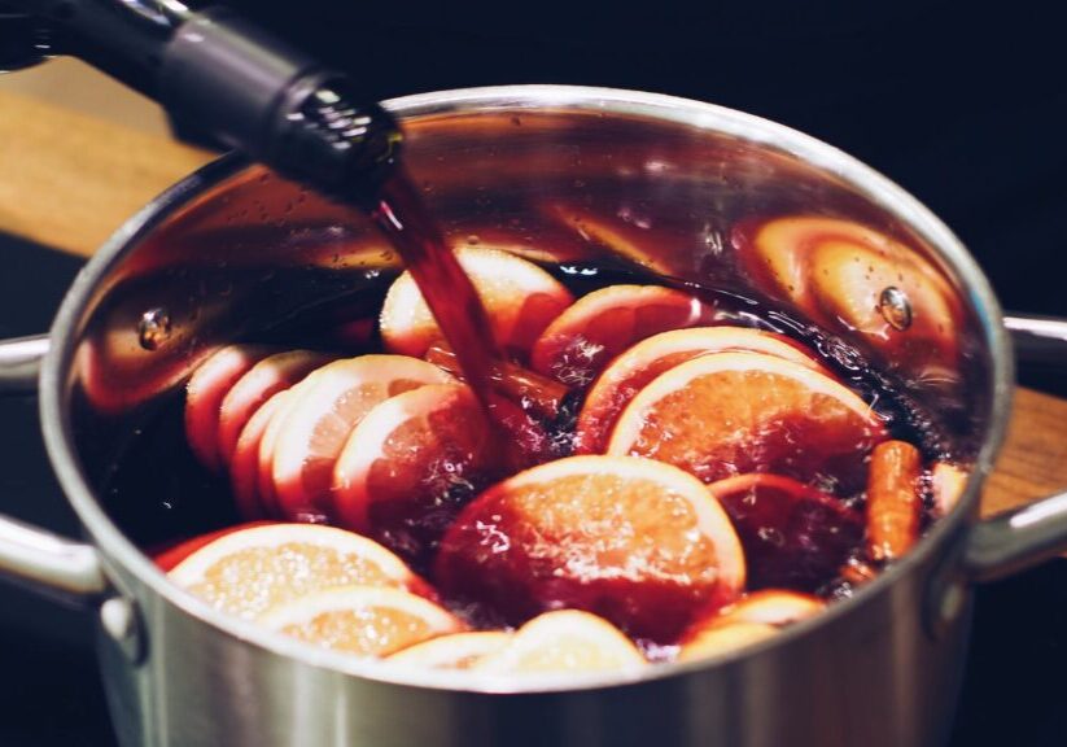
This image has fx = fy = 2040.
Input: How far into the scene is pixel [555, 564], counting from the camera?
Output: Roughly 50.3 centimeters.
Input: Is pixel [428, 498] further away from the camera than pixel [196, 66]?
Output: Yes.
Input: How much distance separates the camera from the citrus slice near [595, 545]?
Output: Roughly 50.3 centimeters.
Input: How far does the camera sit from pixel [598, 529]?
Output: Roughly 50.6 centimeters.
Input: Measure how far pixel [598, 529] and the citrus slice near [595, 545] are from each other.
Output: Roughly 0.5 centimeters.
